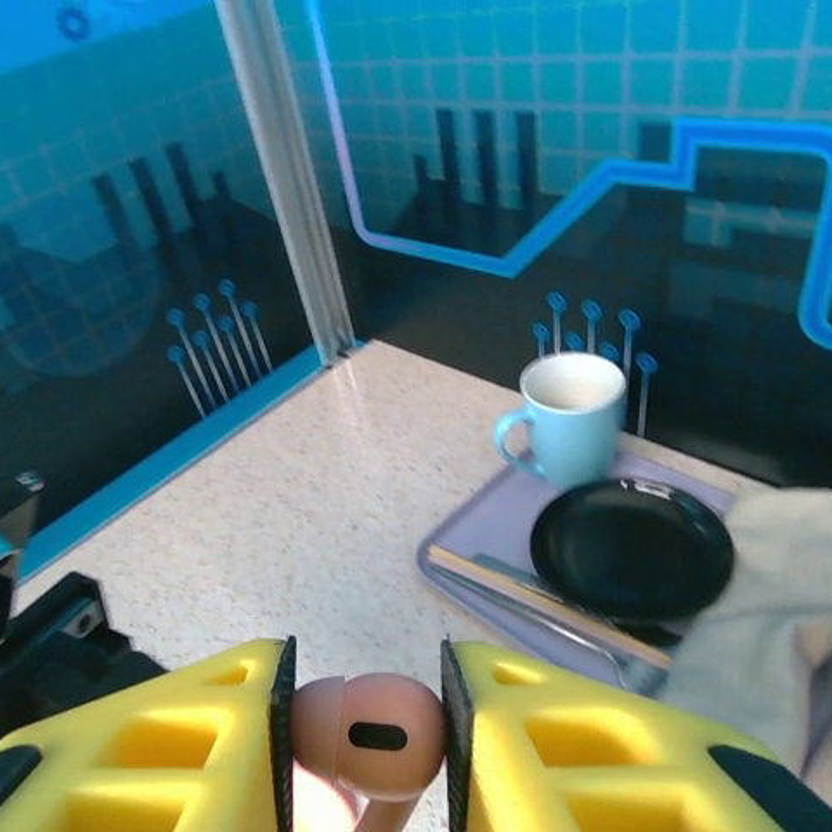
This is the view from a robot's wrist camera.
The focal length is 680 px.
(1) If a horizontal line swept up the image from its bottom edge, which would it touch first, the light blue mug or the pink earbud at x=366, y=732? Answer in JSON.
Solution: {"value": "the pink earbud"}
(2) A list sorted from nearest to farthest from the camera puts the light blue mug before the pink earbud at x=366, y=732. Is that order correct or wrong? Answer in JSON.
Solution: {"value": "wrong"}
(3) By the rule that equal-sized things look smaller with distance, which of two equal-sized objects at these positions would seem largest, the light blue mug or the pink earbud at x=366, y=732? Answer in JSON.
Solution: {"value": "the pink earbud"}
(4) In the horizontal range covered by the light blue mug and the pink earbud at x=366, y=732, is the light blue mug at the left or right end? Answer in JSON.
Solution: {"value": "right"}
(5) Once the image is turned upside down by a half-turn rotation, is the pink earbud at x=366, y=732 on the right or left of the light blue mug? Answer in JSON.
Solution: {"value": "right"}
